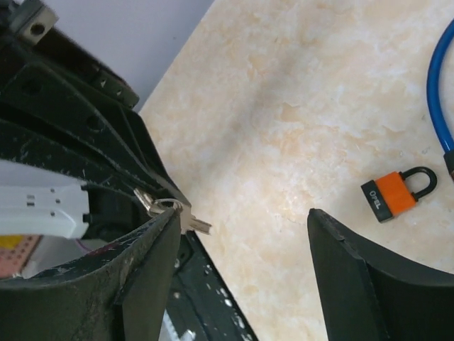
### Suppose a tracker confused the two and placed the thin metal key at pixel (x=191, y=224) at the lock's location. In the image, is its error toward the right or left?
right

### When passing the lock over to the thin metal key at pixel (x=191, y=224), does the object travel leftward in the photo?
yes

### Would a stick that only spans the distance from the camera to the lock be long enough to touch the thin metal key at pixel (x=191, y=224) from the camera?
yes

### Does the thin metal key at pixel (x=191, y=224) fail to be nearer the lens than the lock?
no

